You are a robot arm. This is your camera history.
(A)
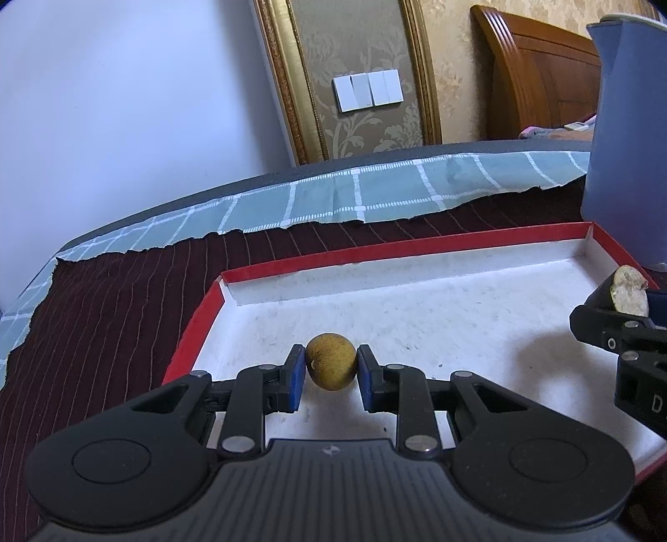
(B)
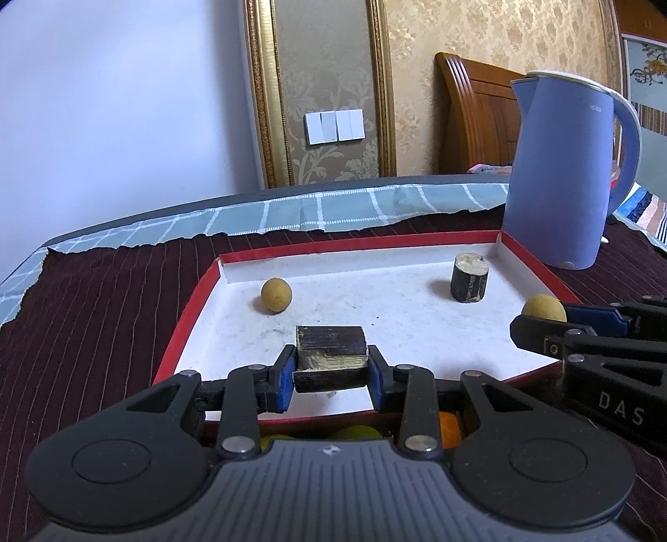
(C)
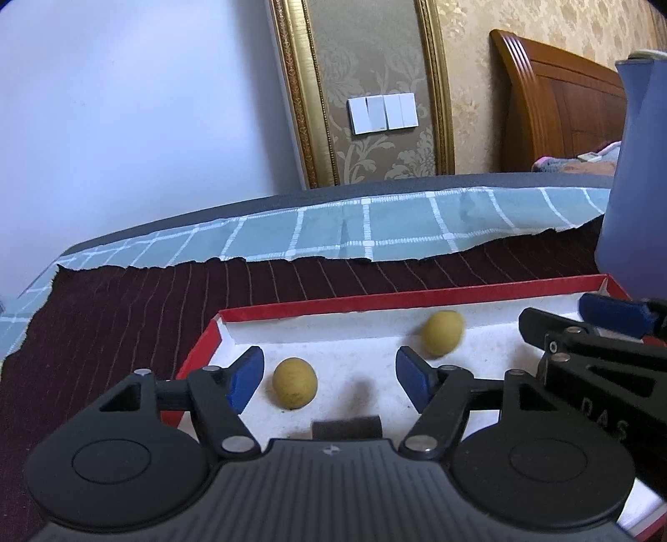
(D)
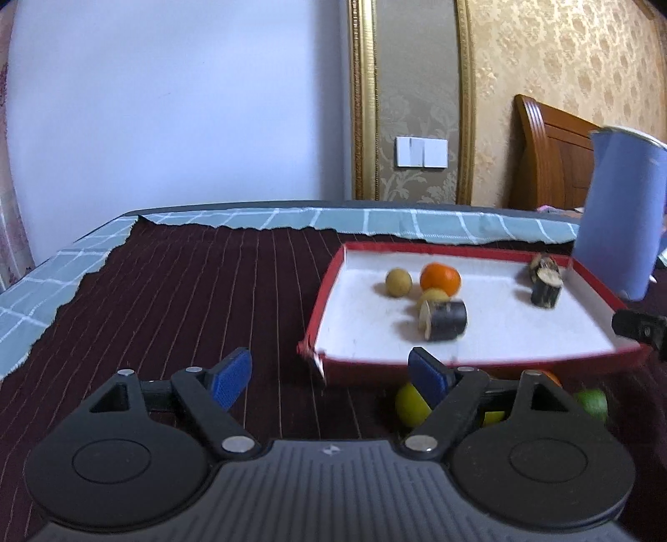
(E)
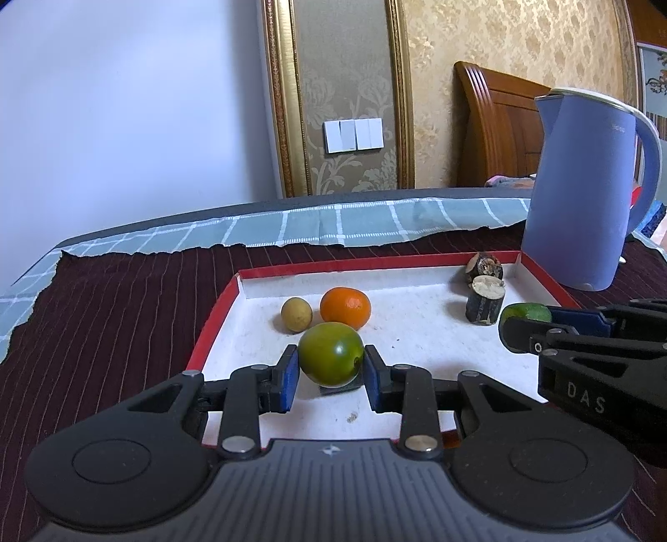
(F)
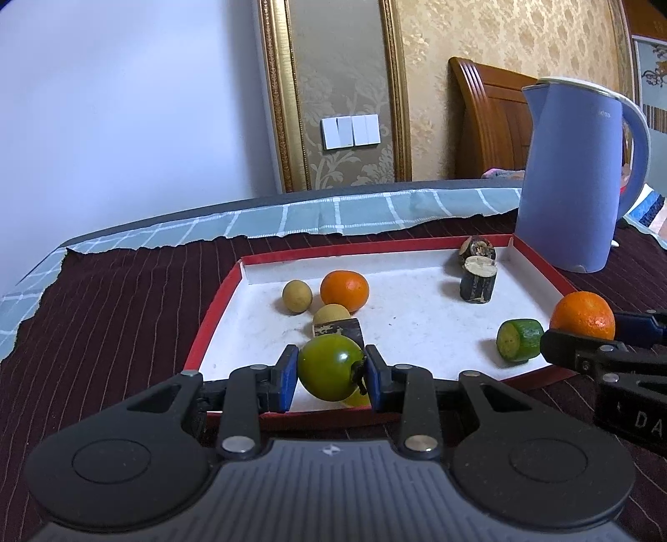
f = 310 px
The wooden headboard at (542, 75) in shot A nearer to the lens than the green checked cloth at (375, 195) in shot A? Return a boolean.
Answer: false
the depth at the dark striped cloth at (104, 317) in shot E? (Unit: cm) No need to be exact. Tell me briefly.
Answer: 31 centimetres from the camera.
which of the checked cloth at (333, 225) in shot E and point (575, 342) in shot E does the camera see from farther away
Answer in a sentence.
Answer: The more distant is the checked cloth at (333, 225) in shot E.
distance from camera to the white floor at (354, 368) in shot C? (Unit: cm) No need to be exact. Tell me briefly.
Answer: Around 20 centimetres.
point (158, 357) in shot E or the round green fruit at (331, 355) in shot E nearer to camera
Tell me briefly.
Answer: Closer: the round green fruit at (331, 355) in shot E
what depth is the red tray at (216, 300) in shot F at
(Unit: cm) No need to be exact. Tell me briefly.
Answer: Estimated at 26 centimetres.
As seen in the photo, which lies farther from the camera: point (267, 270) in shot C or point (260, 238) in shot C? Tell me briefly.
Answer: That's point (260, 238) in shot C.
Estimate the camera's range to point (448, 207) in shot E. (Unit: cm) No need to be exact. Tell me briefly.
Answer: 51 centimetres from the camera.
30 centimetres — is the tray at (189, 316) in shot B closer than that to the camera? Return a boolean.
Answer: true
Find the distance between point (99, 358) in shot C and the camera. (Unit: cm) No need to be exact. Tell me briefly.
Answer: 25 centimetres or so.
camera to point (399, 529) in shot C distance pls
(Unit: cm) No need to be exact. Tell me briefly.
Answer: Around 4 centimetres.
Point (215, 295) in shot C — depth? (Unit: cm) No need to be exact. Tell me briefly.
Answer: I'd say 30 centimetres.
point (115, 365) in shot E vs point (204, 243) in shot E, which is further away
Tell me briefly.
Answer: Point (204, 243) in shot E is the more distant one.
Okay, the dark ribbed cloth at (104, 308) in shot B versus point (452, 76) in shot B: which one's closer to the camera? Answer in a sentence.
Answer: It looks like the dark ribbed cloth at (104, 308) in shot B is nearer.
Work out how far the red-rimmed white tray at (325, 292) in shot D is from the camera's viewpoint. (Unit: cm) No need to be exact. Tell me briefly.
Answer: Somewhere near 28 centimetres.
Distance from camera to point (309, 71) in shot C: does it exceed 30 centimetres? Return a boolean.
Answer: true
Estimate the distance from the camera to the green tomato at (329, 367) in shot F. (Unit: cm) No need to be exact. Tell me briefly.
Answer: Depth: 14 centimetres.
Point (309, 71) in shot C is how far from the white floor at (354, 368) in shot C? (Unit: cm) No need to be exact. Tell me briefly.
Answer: Straight line: 64 centimetres.
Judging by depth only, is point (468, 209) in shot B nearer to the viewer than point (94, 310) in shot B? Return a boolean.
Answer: false
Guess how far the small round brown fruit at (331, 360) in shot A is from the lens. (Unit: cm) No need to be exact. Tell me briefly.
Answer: Looks like 14 centimetres.
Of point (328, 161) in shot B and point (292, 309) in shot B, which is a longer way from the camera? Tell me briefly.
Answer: Point (328, 161) in shot B, it's more distant.
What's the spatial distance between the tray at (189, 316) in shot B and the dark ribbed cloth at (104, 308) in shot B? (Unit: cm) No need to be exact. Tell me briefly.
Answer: 17 centimetres or so.
